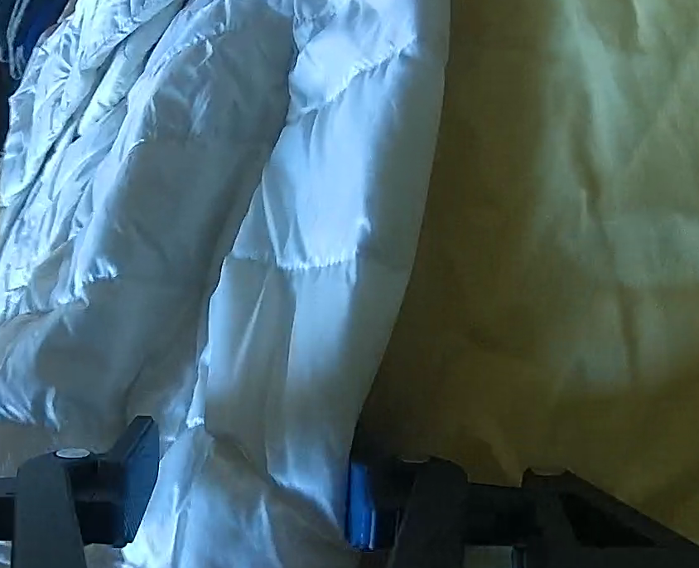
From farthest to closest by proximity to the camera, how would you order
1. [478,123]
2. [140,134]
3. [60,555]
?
[140,134] > [478,123] > [60,555]

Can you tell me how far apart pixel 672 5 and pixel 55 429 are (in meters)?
0.224

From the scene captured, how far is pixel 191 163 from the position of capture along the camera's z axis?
21.1 centimetres

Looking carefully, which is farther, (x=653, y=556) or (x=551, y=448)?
(x=551, y=448)

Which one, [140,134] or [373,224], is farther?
[140,134]

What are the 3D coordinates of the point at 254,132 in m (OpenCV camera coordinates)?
(-0.033, -0.055, 0.216)

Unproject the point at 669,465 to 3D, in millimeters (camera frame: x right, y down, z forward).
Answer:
(63, 34, 104)

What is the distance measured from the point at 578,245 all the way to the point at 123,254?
144mm

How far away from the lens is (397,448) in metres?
0.147

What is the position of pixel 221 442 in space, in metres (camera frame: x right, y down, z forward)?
(-0.026, 0.033, 0.123)

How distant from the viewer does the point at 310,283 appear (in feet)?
0.445

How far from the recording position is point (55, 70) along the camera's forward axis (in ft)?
1.436

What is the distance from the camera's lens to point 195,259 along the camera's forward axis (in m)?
0.205

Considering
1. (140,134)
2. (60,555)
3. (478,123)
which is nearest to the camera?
(60,555)

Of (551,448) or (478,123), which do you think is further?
(478,123)

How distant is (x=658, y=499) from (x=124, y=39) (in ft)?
1.258

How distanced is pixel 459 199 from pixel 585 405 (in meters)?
0.066

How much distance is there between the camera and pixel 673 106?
0.123 meters

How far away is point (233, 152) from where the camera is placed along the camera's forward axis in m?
0.214

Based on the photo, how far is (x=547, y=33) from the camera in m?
0.156

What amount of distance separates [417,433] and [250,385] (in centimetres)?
4.4

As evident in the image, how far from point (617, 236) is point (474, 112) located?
0.060 meters

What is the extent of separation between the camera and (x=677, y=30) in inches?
4.94
